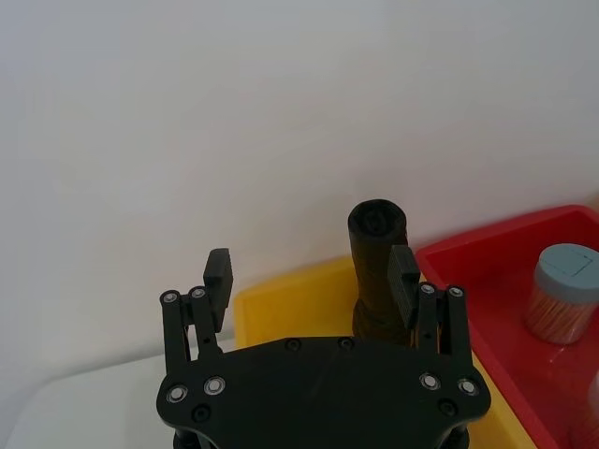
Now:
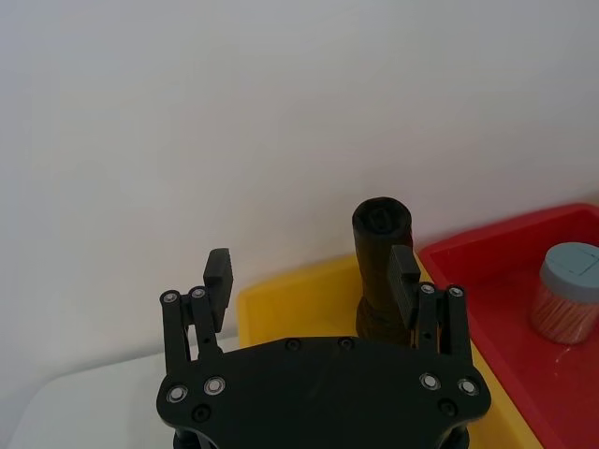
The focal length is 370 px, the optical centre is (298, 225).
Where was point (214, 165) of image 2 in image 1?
[211, 168]
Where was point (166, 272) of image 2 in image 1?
[163, 274]
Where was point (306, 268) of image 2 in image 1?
[303, 270]
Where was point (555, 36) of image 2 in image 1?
[547, 41]
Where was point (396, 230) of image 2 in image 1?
[391, 232]
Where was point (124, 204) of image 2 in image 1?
[122, 207]
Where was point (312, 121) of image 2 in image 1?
[308, 124]
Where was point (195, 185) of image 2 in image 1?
[192, 188]
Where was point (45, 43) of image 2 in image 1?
[43, 48]
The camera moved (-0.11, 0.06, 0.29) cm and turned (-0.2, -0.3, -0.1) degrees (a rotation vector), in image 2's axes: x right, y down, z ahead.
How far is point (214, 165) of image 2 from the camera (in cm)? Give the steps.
In image 1: (211, 168)
Lens distortion: small
With the camera's turn undone = (211, 168) rotated by (0.2, 0.3, 0.1) degrees = (213, 167)
Shift in y = 167 - 165 = 2 px, too small to triangulate
Depth by eye ≈ 30.8 cm
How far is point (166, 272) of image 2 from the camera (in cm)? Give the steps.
In image 1: (163, 274)
Lens distortion: small
With the camera's turn undone = (163, 274) rotated by (0.2, 0.3, 0.1) degrees = (165, 272)
Shift in x = 165 - 166 = -1 px, too small to triangulate
Depth by eye ≈ 37.3 cm
